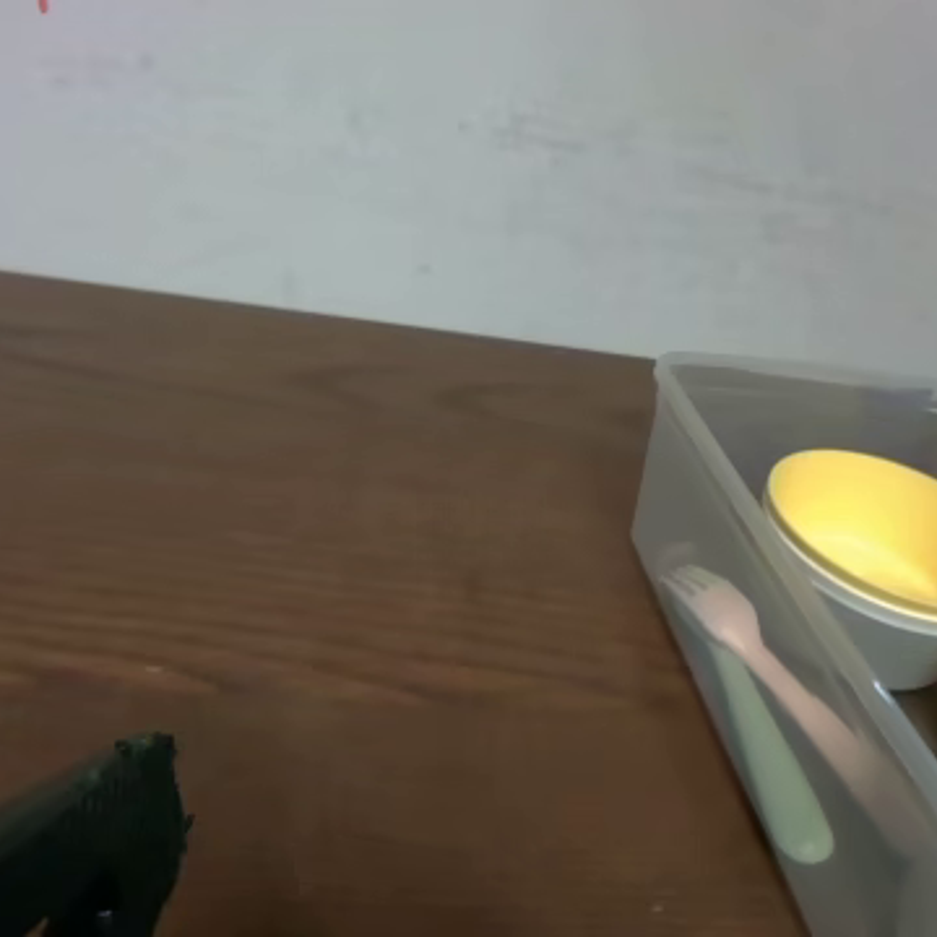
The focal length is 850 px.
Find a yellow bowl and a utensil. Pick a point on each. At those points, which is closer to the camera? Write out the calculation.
Yellow bowl: at (883, 524), depth ≈ 42.3 cm
Utensil: at (797, 823), depth ≈ 29.7 cm
Depths: 29.7 < 42.3
Answer: utensil
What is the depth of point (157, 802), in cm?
9.1
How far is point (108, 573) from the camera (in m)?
0.342
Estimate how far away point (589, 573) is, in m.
0.410
